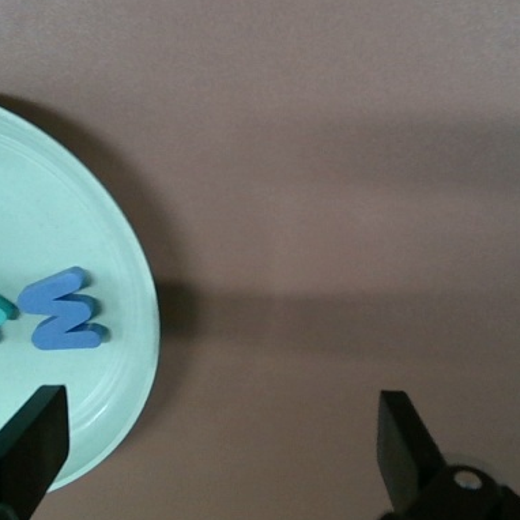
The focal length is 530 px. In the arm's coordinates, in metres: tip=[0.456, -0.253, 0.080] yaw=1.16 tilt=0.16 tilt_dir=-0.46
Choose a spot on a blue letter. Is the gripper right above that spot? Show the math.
Blue letter: at (64, 313)
Going straight down, the gripper lands at: (236, 302)
Offset right in the picture ≈ -0.078 m
Offset up in the picture ≈ 0.001 m
Picture right, in the arm's axes = (cos(yaw), sin(yaw)) = (cos(1.16), sin(1.16)) = (0.399, 0.917)
Picture up, in the arm's axes = (-sin(yaw), cos(yaw)) = (-0.917, 0.399)
Move = offset right * picture right + offset up * picture up = -0.078 * (0.399, 0.917) + 0.001 * (-0.917, 0.399) = (-0.032, -0.071) m
Target = tip + move = (0.456, -0.253) + (-0.032, -0.071) = (0.424, -0.324) m
Distance to move = sqrt((-0.032)^2 + (-0.071)^2) = 0.078 m
Lined up (within 0.02 m)? 0.078 >= 0.02, so no
